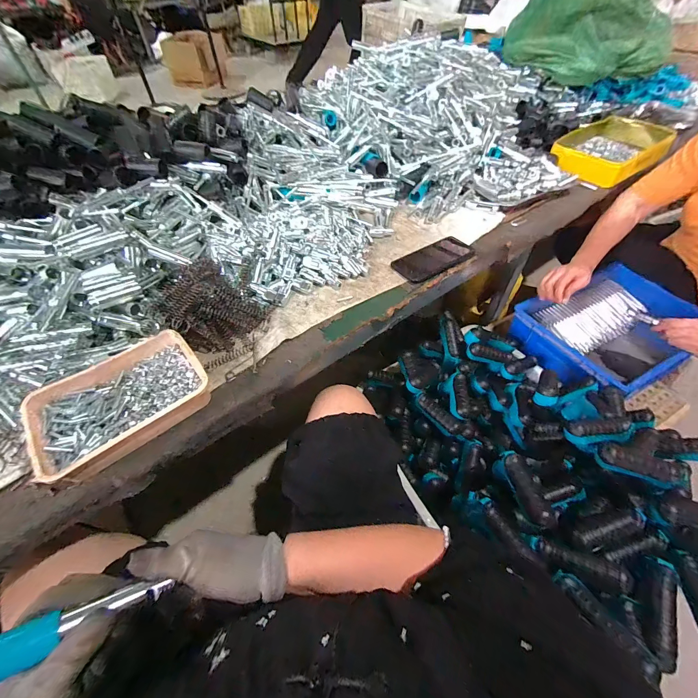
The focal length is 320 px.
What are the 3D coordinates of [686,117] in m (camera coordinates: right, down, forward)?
(1.126, -0.772, 1.073)

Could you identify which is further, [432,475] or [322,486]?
[432,475]

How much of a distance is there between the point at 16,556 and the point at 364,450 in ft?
1.487

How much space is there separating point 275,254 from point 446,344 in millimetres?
454

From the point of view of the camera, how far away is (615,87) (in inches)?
44.70

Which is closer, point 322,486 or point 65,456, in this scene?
point 65,456

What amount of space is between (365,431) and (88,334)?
474 mm

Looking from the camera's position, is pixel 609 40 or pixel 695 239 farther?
pixel 609 40

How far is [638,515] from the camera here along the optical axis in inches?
18.69

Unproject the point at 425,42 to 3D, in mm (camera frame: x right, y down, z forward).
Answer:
(187, -754, 789)

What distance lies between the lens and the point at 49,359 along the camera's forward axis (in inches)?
18.62

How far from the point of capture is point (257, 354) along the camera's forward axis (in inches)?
20.00

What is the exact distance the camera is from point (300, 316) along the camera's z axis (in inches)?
21.97

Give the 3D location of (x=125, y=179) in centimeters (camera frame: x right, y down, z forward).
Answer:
(-40.9, -30.9, 58.7)

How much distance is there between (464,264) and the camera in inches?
25.46

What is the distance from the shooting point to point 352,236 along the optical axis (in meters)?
0.651

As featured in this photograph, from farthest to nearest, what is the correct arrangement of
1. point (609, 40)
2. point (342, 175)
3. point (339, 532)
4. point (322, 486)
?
1. point (609, 40)
2. point (342, 175)
3. point (322, 486)
4. point (339, 532)

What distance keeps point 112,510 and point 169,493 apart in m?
0.135

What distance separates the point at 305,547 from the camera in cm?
33.7

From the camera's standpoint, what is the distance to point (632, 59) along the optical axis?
1.070m

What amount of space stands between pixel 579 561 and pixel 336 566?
34.6 centimetres

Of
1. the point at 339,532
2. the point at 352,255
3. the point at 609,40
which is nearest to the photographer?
the point at 339,532

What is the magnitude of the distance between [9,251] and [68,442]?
38.2 centimetres
